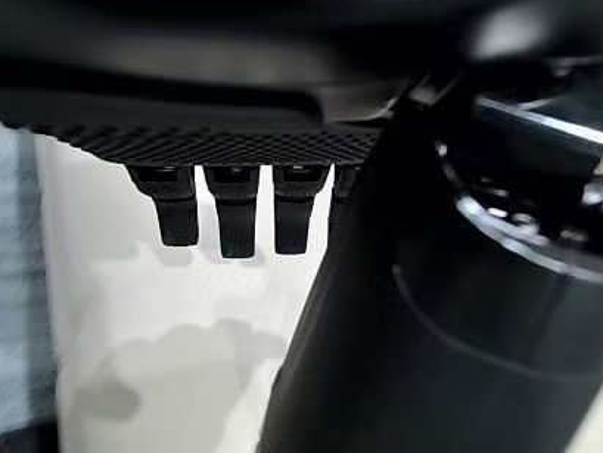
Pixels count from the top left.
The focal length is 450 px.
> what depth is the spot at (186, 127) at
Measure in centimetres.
7.1
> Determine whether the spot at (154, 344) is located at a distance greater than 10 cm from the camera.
Yes
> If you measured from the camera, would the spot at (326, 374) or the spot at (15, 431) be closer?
spot at (326, 374)
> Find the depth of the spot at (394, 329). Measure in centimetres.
6.4
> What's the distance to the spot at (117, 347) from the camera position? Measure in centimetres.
24.2
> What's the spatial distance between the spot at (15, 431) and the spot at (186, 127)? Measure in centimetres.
68.2
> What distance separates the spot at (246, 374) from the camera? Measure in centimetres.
25.2
